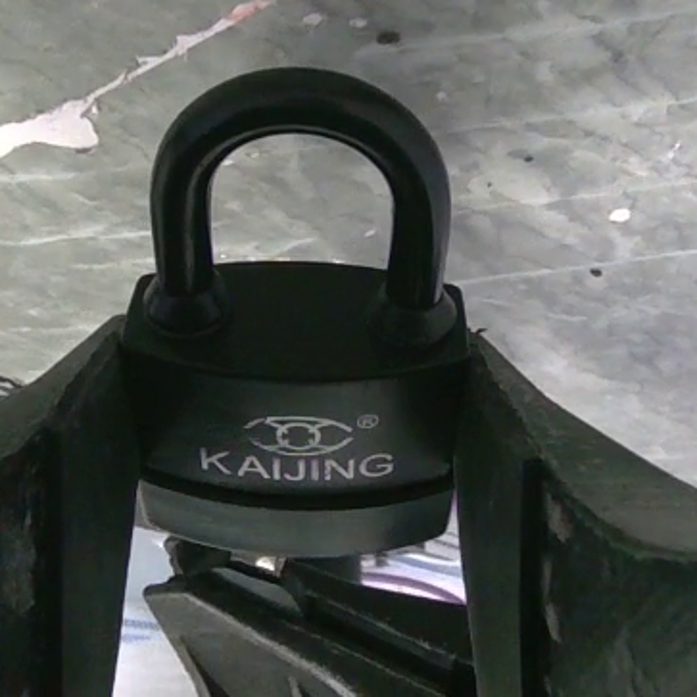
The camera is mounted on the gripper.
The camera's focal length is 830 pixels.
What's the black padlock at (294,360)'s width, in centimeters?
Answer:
About 5.4 cm across.
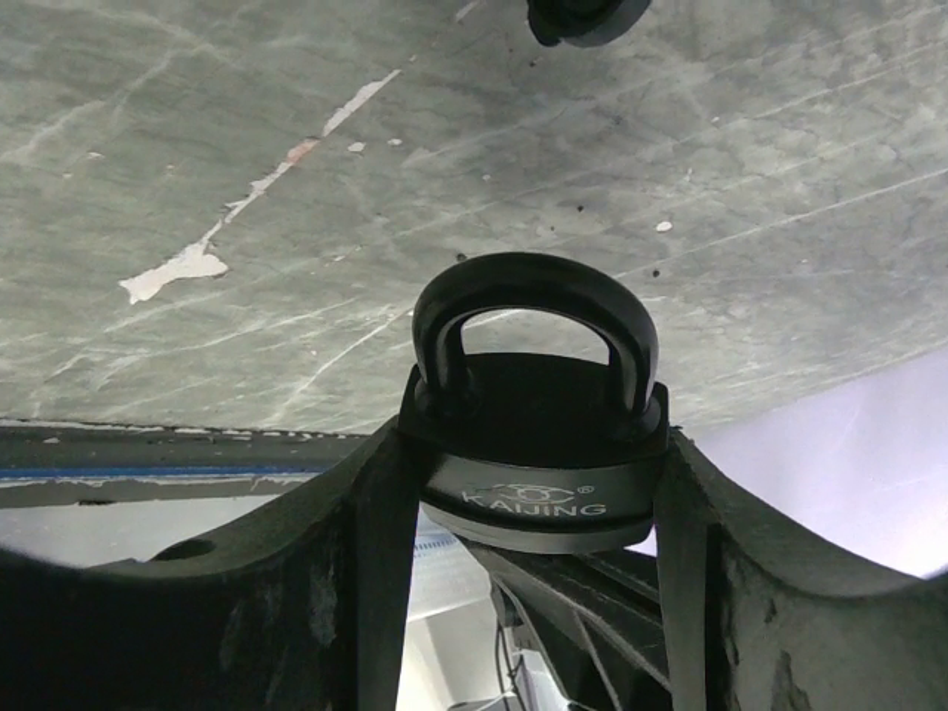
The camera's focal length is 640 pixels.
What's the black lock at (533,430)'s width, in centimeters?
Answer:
About 5.5 cm across.
